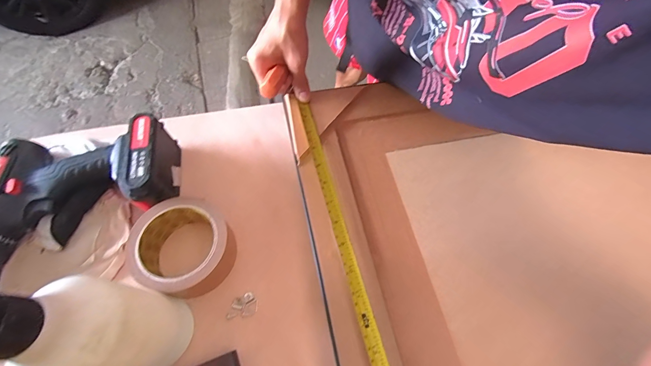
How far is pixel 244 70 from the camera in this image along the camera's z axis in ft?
5.208

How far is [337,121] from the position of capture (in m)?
0.416

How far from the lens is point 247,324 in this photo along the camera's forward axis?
1.079ft

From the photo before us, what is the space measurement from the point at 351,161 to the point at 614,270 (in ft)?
0.998

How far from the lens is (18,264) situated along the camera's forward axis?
0.346 meters

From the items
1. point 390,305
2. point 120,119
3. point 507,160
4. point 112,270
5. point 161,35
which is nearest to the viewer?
point 390,305

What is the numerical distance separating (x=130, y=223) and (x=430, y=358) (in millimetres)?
365

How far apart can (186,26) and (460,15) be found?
1.898 m

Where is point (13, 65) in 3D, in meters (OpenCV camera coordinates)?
(-1.596, -0.600, 1.582)

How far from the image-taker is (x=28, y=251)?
0.350 meters

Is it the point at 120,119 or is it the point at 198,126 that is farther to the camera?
the point at 120,119

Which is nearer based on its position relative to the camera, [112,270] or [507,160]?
[112,270]

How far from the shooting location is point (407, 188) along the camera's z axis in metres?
0.377

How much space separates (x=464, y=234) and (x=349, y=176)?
147 millimetres

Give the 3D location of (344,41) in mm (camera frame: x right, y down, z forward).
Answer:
(40, -296, 646)

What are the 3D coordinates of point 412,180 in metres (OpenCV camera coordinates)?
(0.108, -0.003, 0.384)

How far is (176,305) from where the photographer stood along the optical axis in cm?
30.9

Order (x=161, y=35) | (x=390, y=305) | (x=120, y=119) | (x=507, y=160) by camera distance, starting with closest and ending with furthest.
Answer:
(x=390, y=305) < (x=507, y=160) < (x=120, y=119) < (x=161, y=35)

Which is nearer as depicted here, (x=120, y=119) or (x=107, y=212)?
(x=107, y=212)

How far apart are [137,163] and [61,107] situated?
5.195ft

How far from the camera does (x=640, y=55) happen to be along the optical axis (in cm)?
15.5

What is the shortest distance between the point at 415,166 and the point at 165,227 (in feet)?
1.020

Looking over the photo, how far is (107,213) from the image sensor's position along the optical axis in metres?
0.376
